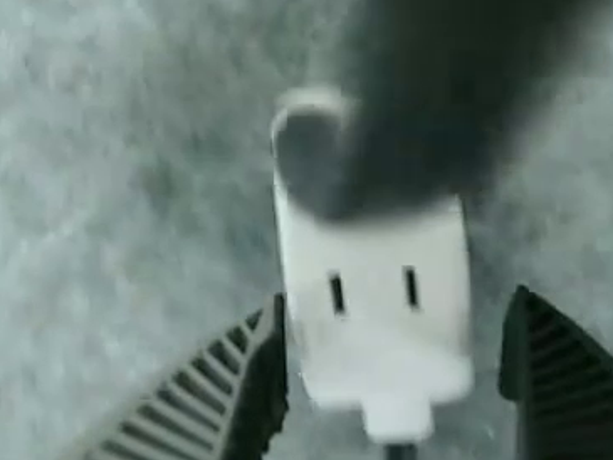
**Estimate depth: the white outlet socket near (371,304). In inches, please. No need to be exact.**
5 inches

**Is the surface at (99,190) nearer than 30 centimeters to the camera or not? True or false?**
true

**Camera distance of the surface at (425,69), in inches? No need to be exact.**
5 inches

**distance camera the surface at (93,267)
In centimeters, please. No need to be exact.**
15 centimeters

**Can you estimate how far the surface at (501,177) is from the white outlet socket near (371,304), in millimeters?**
35 millimeters

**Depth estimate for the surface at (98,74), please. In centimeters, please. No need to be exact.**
15 centimeters

